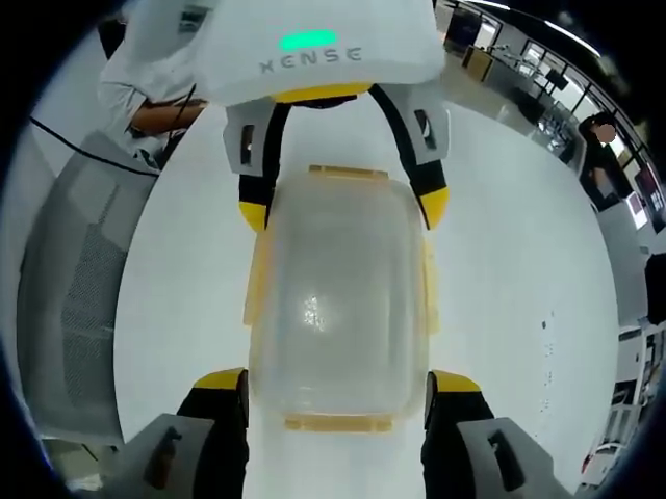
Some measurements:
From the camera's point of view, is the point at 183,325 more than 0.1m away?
Yes.
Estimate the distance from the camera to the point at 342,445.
0.151m or so.
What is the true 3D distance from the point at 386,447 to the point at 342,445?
Somewhere around 0.042m.
